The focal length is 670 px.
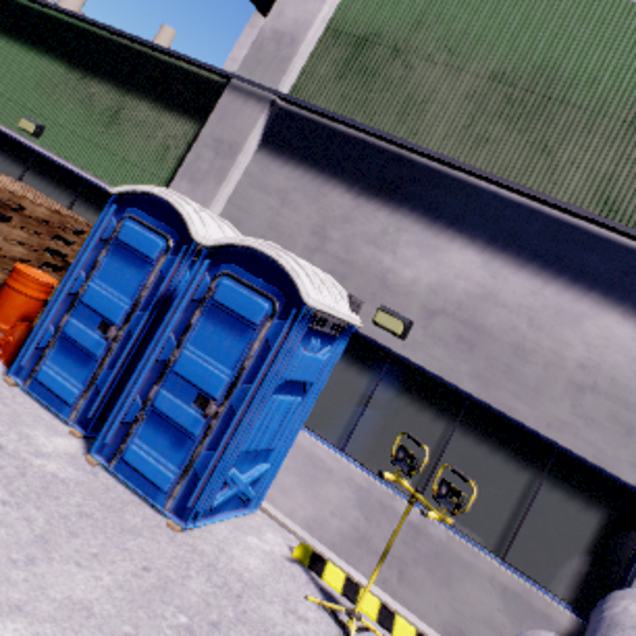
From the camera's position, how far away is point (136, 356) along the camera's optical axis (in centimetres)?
808

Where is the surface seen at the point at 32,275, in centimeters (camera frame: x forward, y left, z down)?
(953, 392, -65)

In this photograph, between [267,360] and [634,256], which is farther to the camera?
[634,256]

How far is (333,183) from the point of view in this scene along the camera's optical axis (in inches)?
372

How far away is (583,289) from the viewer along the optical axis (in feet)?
25.4

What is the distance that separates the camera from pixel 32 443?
733 centimetres

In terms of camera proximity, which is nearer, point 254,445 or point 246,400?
point 246,400

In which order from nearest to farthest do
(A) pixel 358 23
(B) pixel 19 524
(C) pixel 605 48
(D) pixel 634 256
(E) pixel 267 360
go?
(B) pixel 19 524
(E) pixel 267 360
(D) pixel 634 256
(C) pixel 605 48
(A) pixel 358 23

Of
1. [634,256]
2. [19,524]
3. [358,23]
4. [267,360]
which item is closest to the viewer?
[19,524]

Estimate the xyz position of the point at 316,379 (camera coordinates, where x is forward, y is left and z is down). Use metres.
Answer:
(8.21, -0.02, 0.69)

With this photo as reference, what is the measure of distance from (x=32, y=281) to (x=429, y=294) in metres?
5.49

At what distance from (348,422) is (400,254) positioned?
2.31m

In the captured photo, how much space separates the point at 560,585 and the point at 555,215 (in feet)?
13.8

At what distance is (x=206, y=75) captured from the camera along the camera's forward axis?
1090 cm

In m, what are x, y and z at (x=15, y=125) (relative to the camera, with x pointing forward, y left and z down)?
(12.66, 5.66, -3.69)

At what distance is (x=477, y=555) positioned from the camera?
7784mm

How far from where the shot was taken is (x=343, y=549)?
8474 millimetres

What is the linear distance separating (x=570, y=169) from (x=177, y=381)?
17.6ft

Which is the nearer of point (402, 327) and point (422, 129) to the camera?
point (402, 327)

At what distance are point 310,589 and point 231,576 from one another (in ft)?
3.40

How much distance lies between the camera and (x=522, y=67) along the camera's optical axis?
8.52 m

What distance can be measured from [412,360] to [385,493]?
1.63 meters

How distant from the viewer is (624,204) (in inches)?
302
